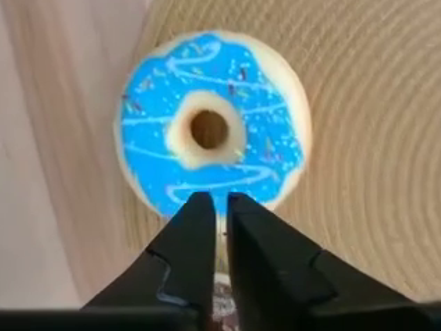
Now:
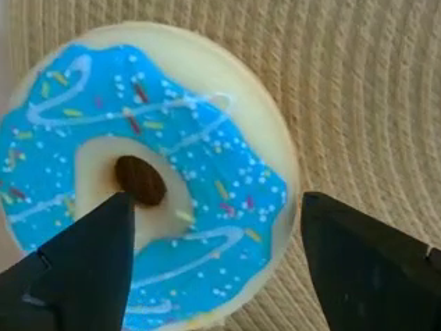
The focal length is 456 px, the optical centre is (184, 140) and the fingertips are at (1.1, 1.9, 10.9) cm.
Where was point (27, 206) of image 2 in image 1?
[140, 116]
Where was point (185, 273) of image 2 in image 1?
[224, 187]
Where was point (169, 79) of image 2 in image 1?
[262, 72]
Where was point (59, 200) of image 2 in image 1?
[162, 120]
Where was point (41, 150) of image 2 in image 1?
[166, 86]
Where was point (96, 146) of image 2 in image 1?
[200, 95]
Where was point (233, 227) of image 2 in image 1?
[266, 168]
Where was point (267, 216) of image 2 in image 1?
[287, 168]
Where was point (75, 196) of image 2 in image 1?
[173, 122]
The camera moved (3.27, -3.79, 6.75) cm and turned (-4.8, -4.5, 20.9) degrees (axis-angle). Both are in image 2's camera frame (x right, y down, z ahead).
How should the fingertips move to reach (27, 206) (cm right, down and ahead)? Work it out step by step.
Same point in image 1: (140, 116)
Lens distortion: small
With the camera's turn undone = (140, 116) rotated by (4.8, 4.5, -20.9) degrees = (162, 89)
Disparity in x = 162 - 27 = 135 px
Pixels from centre = 162 - 184 = -22 px
Depth = (focal length × move right - pixels from centre × move ahead) / disparity = (456 × 3.27 - (-22) × 6.75) / 135 = (1491.12 - (-148.5)) / 135 = 1639.62 / 135 = 12.1 cm
Right of the camera = (x - centre x) × depth / focal length = (27 - 184) × 12.1 / 456 = -4.2 cm
Down from the camera = (y - centre y) × depth / focal length = (206 - 140) × 12.1 / 456 = 1.8 cm
Offset = (right, down, depth) - fingertips = (-4.2, 1.8, 12.1) - (1.1, 1.9, 10.9) = (-5.3, -0.1, 1.2) cm
Is that point where the fingertips would close? no
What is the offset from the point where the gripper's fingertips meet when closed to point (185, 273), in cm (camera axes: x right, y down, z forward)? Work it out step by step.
Same point in image 1: (224, 187)
Lens distortion: small
With the camera's turn undone = (224, 187) rotated by (4.8, 4.5, -20.9) degrees = (267, 126)
Disparity in y = 126 - 273 = -147 px
Pixels from centre = 126 - 140 = -14 px
Depth = (focal length × move down - pixels from centre × move ahead) / disparity = (456 × (-3.79) - (-14) × 6.75) / (-147) = (-1728.24 - (-94.5)) / (-147) = -1633.74 / (-147) = 11.1 cm
Right of the camera = (x - centre x) × depth / focal length = (185 - 184) × 11.1 / 456 = 0.0 cm
Down from the camera = (y - centre y) × depth / focal length = (273 - 140) × 11.1 / 456 = 3.2 cm
Offset = (right, down, depth) - fingertips = (0.0, 3.2, 11.1) - (1.1, 1.9, 10.9) = (-1.1, 1.3, 0.2) cm
Is that point where the fingertips would close? maybe
